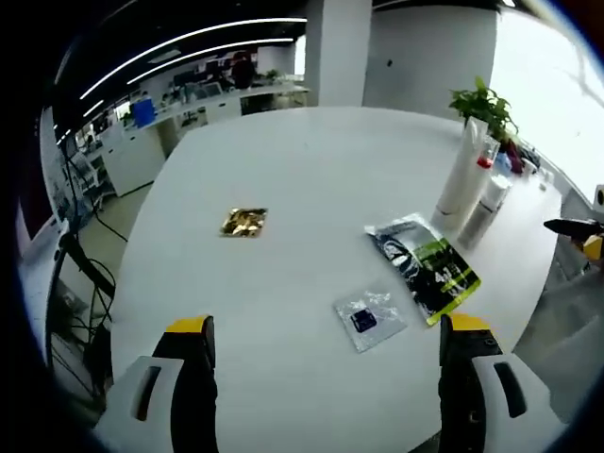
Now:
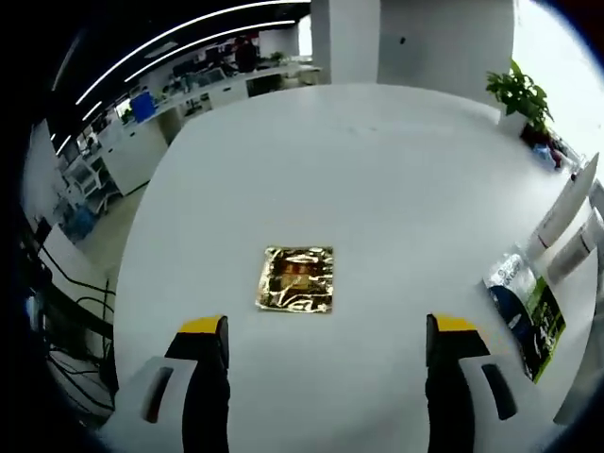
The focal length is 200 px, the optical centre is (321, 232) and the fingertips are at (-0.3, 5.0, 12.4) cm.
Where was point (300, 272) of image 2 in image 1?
[247, 218]
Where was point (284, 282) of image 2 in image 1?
[238, 223]
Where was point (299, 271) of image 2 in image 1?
[247, 217]
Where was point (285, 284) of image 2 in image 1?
[238, 224]
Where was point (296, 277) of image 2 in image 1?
[245, 221]
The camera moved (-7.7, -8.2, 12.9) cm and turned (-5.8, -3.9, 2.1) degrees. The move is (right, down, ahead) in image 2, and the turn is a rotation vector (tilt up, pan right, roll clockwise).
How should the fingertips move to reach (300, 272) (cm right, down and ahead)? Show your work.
In image 1: (247, 218)
Lens distortion: small
Corrected for the turn = (247, 218) rotated by (5.8, 3.9, -2.1) degrees = (261, 200)
Disparity in y = 200 - 272 = -72 px
Pixels from centre = 200 - 232 = -32 px
Depth = (focal length × move down - pixels from centre × move ahead) / disparity = (200 × (-8.2) - (-32) × 12.9) / (-72) = (-1640 - (-412.8)) / (-72) = -1227.2 / (-72) = 17.0 cm
Right of the camera = (x - centre x) × depth / focal length = (300 - 321) × 17.0 / 200 = -1.8 cm
Down from the camera = (y - centre y) × depth / focal length = (272 - 232) × 17.0 / 200 = 3.4 cm
From the fingertips = (right, down, depth) - fingertips = (-1.8, 3.4, 17.0) - (-0.3, 5.0, 12.4) = (-1.5, -1.6, 4.6) cm
Between the fingers? no
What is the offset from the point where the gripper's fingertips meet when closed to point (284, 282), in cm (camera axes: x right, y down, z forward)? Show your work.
In image 1: (238, 223)
Lens distortion: small
Corrected for the turn = (238, 223) rotated by (5.8, 3.9, -2.1) degrees = (252, 206)
Disparity in y = 206 - 282 = -76 px
Pixels from centre = 206 - 232 = -26 px
Depth = (focal length × move down - pixels from centre × move ahead) / disparity = (200 × (-8.2) - (-26) × 12.9) / (-76) = (-1640 - (-335.4)) / (-76) = -1304.6 / (-76) = 17.2 cm
Right of the camera ≈ -3.3 cm
Down from the camera ≈ 4.4 cm
From the fingertips = (right, down, depth) - fingertips = (-3.3, 4.4, 17.2) - (-0.3, 5.0, 12.4) = (-3.0, -0.6, 4.8) cm
Between the fingers? no
